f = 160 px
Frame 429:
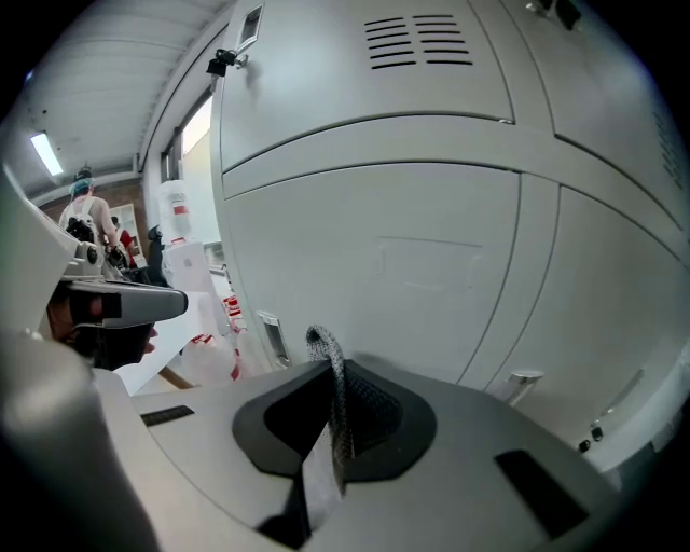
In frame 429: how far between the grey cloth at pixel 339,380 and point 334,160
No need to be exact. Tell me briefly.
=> Best guess: 145 mm.
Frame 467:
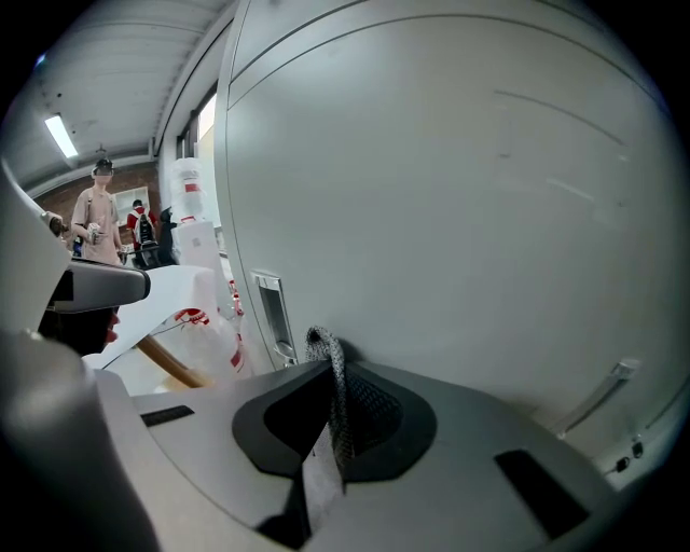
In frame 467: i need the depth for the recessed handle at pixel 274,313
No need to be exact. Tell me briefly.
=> Maybe 140 mm.
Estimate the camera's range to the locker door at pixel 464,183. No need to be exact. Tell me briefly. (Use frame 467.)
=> It's about 45 mm away.
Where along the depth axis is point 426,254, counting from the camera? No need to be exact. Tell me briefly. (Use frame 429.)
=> Depth: 96 mm.
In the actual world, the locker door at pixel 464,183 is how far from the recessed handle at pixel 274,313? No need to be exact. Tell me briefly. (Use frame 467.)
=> Somewhere around 156 mm.
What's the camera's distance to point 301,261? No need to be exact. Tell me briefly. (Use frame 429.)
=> I'd estimate 139 mm.
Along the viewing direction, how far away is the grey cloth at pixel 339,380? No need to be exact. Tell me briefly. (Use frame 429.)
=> Depth: 94 mm.
